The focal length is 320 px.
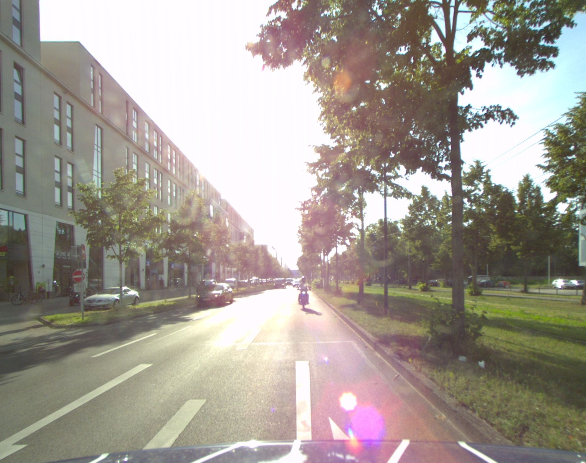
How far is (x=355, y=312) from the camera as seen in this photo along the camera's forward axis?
536 inches

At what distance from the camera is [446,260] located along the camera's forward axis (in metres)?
53.4

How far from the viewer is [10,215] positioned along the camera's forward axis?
25.2 meters

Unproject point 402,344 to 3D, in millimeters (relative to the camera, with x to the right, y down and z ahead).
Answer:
(2482, 2554, 6897)

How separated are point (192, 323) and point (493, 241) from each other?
38.2 meters

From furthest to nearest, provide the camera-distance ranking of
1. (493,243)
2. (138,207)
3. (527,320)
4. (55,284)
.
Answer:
(493,243), (55,284), (138,207), (527,320)

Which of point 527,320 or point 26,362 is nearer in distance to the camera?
point 26,362

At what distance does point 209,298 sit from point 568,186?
20.3m

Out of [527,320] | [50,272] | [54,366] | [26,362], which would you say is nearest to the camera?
[54,366]

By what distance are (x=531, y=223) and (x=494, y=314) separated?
25710mm

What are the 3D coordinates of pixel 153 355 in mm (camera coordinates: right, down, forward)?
(-3268, 2912, 7186)

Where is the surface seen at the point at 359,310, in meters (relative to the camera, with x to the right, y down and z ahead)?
(3.11, 3.69, 14.43)

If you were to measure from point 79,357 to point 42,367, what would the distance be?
0.86m

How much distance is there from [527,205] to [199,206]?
33.7 m

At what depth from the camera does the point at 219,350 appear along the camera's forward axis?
7.53 metres

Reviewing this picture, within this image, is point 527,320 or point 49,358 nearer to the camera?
point 49,358

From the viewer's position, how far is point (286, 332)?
31.9ft

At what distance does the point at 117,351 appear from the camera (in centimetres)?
775

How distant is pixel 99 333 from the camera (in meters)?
10.9

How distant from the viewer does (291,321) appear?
12506 mm

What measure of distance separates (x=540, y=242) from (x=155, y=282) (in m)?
48.9

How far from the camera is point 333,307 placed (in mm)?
16133

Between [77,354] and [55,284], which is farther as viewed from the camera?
[55,284]
